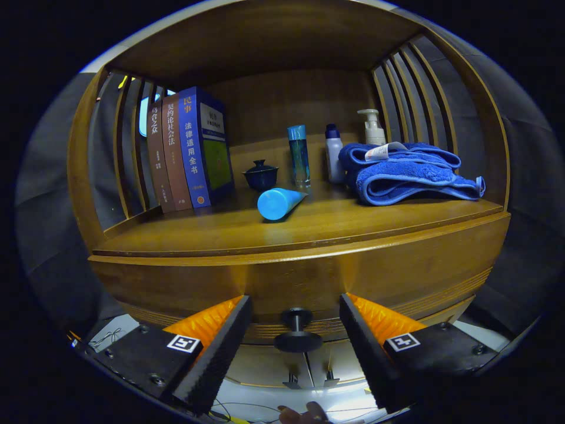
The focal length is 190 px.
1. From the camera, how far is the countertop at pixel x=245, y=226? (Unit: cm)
18.7cm
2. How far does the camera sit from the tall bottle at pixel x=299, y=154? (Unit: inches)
14.6in
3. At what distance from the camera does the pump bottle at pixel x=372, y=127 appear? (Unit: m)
0.349m
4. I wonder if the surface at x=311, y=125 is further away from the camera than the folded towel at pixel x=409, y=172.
yes
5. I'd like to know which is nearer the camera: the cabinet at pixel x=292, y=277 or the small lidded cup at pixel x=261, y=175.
the cabinet
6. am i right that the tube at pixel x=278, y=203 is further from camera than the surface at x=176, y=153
no
